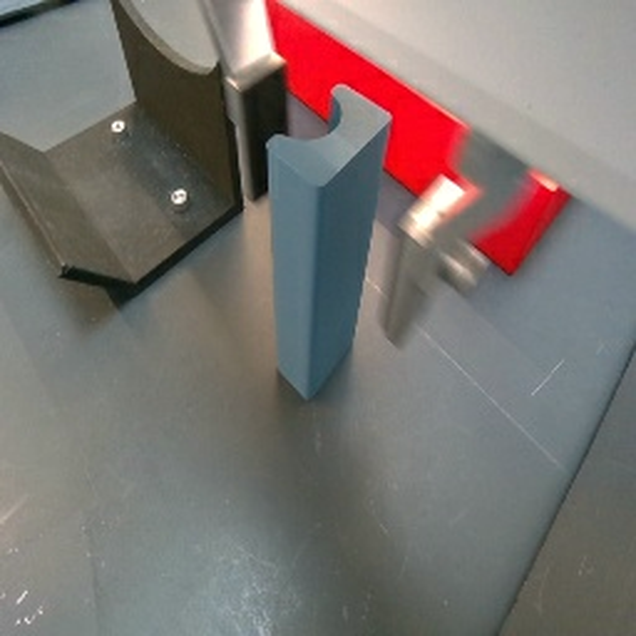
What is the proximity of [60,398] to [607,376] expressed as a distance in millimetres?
279

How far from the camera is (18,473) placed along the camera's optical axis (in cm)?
17.0

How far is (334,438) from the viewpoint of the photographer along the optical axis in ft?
0.600

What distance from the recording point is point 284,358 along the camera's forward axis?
186 millimetres

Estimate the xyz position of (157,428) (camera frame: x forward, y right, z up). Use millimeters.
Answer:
(182, -72, -39)

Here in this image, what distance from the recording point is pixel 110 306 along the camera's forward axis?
212mm

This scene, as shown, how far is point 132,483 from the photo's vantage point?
170mm

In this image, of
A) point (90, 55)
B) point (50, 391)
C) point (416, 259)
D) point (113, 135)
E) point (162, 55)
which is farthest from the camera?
point (90, 55)

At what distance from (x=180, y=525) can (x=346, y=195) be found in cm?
12.3

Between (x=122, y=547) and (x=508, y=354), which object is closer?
(x=122, y=547)

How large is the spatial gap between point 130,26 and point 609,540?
0.316 metres

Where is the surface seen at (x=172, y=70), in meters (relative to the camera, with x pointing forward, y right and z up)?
(0.225, -0.081, 0.109)

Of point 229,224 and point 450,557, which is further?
point 229,224

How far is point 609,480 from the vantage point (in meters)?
0.160

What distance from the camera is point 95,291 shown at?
0.709 ft

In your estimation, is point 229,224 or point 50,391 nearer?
point 50,391

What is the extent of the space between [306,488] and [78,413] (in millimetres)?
112

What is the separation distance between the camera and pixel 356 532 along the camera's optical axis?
0.539 ft

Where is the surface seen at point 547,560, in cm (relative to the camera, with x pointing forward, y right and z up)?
(15.1, 9.3, -7.2)

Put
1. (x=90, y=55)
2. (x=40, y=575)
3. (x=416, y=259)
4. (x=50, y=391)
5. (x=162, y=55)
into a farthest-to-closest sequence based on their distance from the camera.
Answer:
(x=90, y=55) > (x=162, y=55) > (x=50, y=391) > (x=40, y=575) > (x=416, y=259)

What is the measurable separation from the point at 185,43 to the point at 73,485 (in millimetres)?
297

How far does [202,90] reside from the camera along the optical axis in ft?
0.688

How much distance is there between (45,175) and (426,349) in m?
0.238
